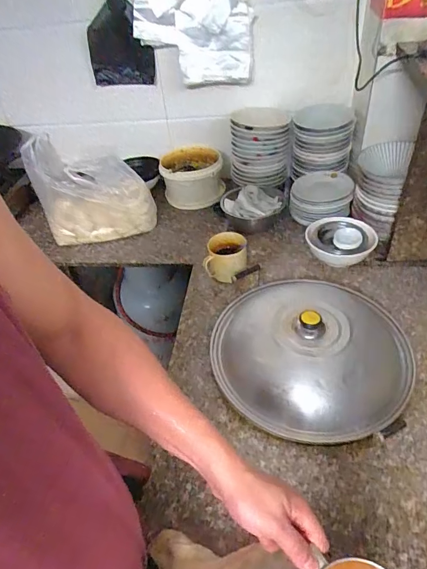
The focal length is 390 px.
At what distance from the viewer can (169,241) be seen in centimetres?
120.1

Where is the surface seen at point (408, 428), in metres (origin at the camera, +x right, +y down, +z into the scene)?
(0.337, 0.250, 0.689)

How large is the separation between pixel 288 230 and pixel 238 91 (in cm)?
47.6

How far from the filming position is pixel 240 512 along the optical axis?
40.9cm

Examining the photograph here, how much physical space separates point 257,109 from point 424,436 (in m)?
1.009

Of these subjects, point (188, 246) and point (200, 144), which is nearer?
point (188, 246)

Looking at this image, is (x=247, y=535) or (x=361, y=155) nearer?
(x=247, y=535)

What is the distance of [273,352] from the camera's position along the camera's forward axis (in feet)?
2.425

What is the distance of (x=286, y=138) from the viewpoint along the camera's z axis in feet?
3.771

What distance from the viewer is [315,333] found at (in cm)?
74.5

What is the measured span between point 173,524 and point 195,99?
116.9 cm

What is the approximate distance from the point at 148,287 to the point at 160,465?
0.837 m

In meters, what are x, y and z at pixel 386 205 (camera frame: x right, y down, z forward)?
(0.440, -0.201, 0.999)

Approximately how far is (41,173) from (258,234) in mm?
637

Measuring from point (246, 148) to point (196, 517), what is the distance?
99.4cm

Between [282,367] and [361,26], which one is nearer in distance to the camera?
[282,367]

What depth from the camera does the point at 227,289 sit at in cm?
98.9

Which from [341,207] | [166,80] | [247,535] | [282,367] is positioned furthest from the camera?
[166,80]

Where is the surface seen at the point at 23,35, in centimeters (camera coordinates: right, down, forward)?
(-62.7, -82.3, 124.5)

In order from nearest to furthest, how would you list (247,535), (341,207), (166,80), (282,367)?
(247,535) → (282,367) → (341,207) → (166,80)

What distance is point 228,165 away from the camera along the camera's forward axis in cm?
138.3

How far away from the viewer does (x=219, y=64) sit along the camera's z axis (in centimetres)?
112.9

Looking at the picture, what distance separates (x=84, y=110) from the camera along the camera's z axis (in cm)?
138.0
